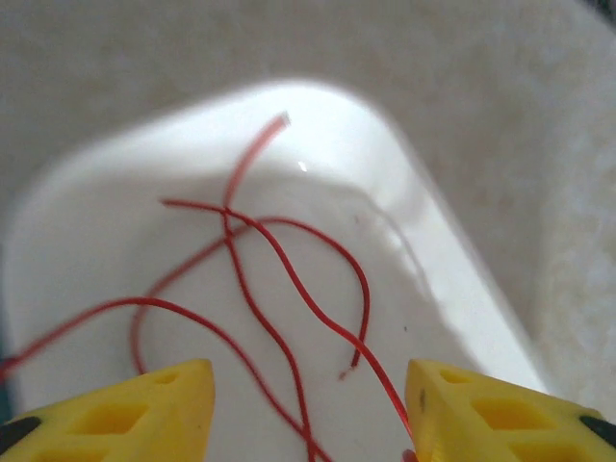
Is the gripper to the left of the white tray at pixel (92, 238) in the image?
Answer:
no
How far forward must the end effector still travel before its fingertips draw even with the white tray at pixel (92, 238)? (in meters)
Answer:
0.087 metres
